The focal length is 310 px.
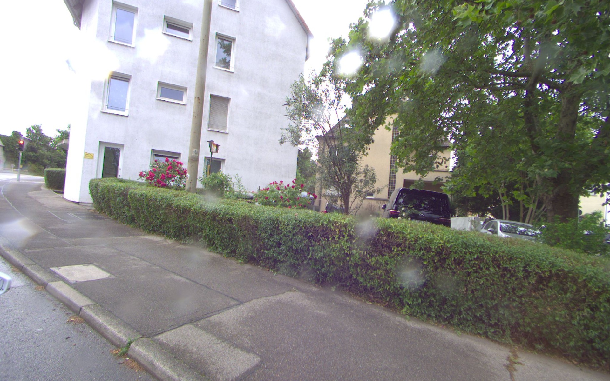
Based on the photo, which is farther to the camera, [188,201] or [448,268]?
[188,201]

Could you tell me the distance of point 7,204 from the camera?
10.2 m

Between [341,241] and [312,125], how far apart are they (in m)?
3.01

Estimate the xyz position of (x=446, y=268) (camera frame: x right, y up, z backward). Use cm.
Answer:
(167, -80, -372)

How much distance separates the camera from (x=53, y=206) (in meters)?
11.0

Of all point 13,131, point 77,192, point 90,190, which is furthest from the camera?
point 13,131

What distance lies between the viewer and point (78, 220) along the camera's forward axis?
8449mm

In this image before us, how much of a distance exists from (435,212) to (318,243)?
5750mm

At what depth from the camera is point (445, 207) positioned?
9164mm

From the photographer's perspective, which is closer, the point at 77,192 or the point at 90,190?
the point at 90,190

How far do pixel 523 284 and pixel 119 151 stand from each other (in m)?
16.6

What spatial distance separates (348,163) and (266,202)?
2.17 m

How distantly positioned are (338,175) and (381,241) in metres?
2.80

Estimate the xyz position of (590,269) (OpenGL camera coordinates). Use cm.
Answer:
(271, -64, -298)

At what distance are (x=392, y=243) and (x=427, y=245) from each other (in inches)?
17.6

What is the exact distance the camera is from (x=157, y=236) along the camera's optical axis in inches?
295

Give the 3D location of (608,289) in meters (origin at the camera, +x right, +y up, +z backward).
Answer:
(2.79, -0.80, -2.90)

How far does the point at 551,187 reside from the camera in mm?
6704

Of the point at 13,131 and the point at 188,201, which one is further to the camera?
the point at 13,131

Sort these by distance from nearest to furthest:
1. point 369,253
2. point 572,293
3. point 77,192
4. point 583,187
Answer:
1. point 572,293
2. point 369,253
3. point 583,187
4. point 77,192

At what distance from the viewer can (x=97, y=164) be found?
483 inches

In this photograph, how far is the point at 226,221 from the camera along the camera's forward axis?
5.87 metres

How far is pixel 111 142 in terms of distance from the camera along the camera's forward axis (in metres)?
12.4
